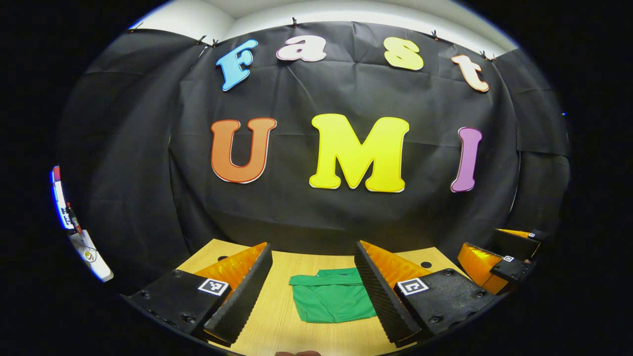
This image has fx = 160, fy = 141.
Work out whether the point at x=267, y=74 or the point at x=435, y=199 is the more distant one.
the point at x=435, y=199
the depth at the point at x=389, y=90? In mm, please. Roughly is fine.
419 mm
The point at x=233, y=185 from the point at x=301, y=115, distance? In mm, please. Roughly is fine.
342 mm
